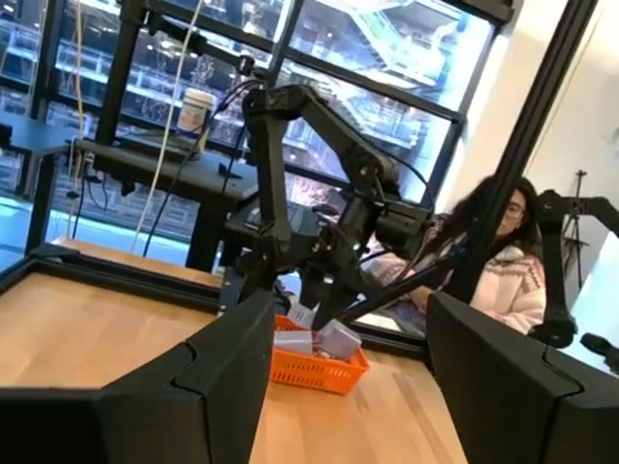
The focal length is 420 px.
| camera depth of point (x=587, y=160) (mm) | 3148 |
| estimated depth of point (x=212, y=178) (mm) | 1185 |
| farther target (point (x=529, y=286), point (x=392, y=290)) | point (x=529, y=286) |
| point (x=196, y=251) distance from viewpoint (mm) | 1149 |
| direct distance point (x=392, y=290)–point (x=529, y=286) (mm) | 909 |
